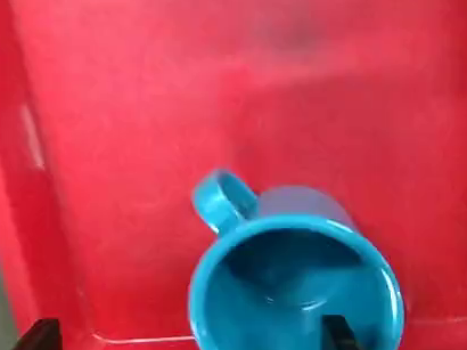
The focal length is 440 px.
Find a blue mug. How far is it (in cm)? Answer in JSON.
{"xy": [289, 261], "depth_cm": 21.8}
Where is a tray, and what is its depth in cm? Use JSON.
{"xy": [370, 47], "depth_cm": 20.0}
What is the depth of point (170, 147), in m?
0.225
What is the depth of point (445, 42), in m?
0.194
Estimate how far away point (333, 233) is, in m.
0.150
